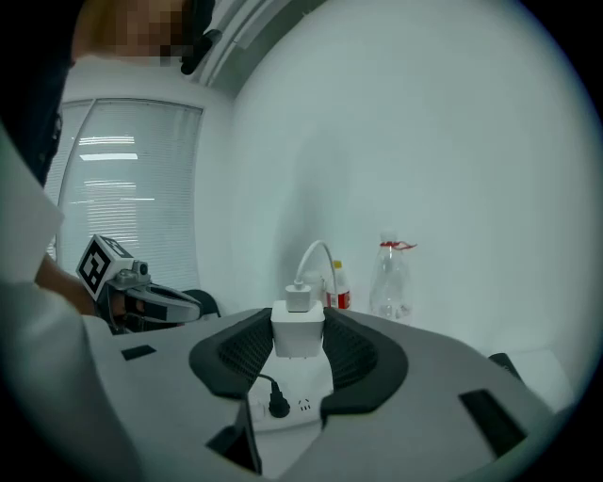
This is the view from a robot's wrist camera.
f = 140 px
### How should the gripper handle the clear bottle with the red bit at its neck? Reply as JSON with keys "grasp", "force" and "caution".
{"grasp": "close around the body from the side, keeping it upright", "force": "light", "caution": "it looks like thin clear plastic, so it may crumple or tip if squeezed or knocked"}

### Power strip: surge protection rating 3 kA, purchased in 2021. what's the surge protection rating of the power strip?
The power strip's surge protection rating is 3 kA.

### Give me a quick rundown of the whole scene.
A gripper's black fingers are at a white adapter with a cable, sitting on a power strip on a grey table against a pale wall. Bottles stand behind it, and a second device with a black-and-white square marker is on the left. Someone's arm is partly visible at the upper left, with a window with blinds beyond.

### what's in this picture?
A wide-angle wrist view of a gripper with black ribbed fingers around a white plug-in adapter on a white power strip, with bottles behind it on a grey table.

### Guess how far the charger at (x=297, y=335) is from the lens.
~0.099 m

